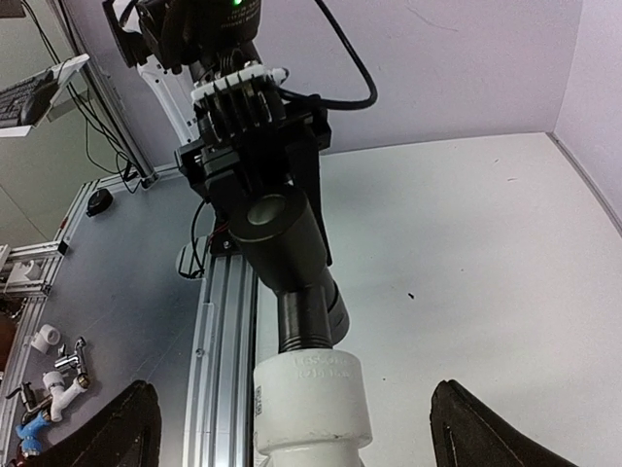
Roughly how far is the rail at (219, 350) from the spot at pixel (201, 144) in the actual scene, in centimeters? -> 36 centimeters.
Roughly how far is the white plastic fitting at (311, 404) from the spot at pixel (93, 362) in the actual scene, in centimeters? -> 57 centimeters.
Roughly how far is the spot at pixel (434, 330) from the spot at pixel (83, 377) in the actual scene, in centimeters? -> 56 centimeters.
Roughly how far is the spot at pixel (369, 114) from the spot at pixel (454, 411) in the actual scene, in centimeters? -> 68 centimeters.
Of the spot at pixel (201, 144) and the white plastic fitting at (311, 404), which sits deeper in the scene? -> The spot at pixel (201, 144).
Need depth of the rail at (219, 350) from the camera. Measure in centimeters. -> 47 centimeters.
